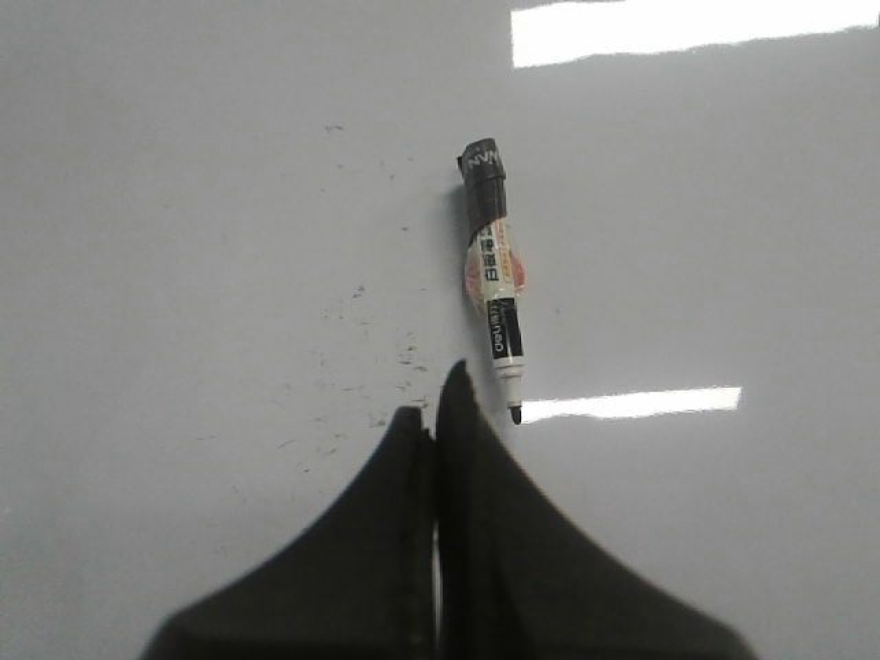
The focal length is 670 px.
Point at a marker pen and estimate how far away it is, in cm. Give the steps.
Position in the image: (492, 267)
Edges: (472, 144), (518, 422)
Span in the image = √((518 - 472)² + (422 - 144)²) = 282 px
True span ≈ 13.7 cm
Distance = focal length · true span / span in the image = 670 · 13.7 / 282 = 32.5 cm
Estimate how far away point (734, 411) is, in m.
0.326
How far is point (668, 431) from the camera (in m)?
0.326
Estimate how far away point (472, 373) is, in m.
0.334
